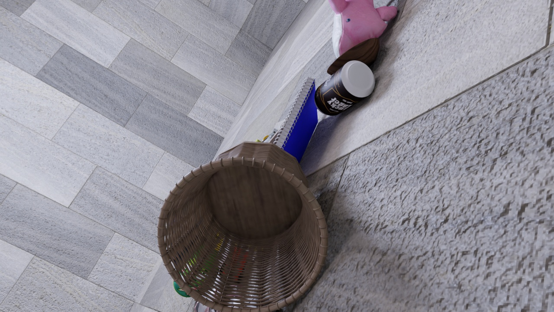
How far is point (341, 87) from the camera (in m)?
0.736
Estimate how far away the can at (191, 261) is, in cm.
106.7
